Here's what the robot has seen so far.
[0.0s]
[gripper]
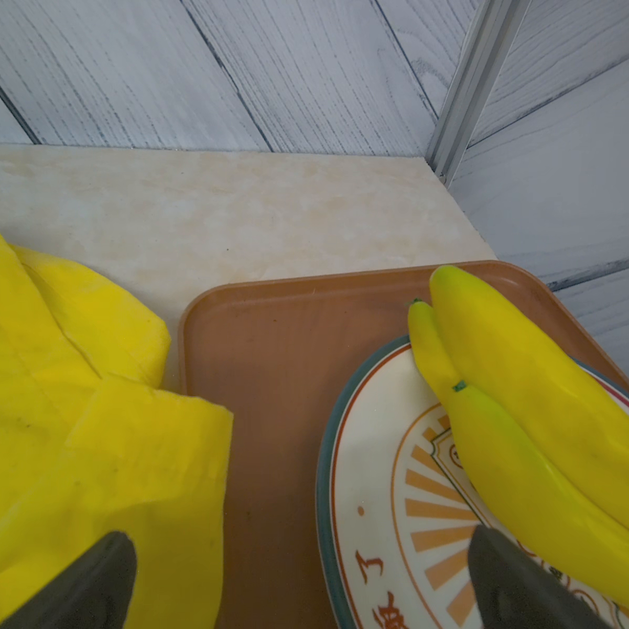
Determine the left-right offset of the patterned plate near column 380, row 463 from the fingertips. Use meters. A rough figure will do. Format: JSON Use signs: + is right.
{"right_m": 0.03}
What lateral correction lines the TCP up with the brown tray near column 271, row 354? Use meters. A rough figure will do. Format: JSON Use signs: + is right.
{"right_m": -0.03}
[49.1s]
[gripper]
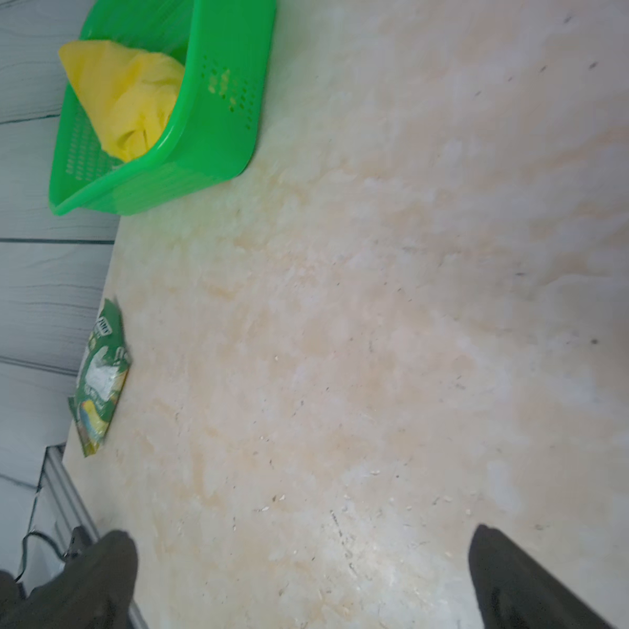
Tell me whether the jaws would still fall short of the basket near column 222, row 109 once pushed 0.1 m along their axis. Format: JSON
{"estimate": true}
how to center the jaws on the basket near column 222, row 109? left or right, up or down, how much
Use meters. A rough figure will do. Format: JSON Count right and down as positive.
{"right_m": -0.08, "down_m": -0.11}
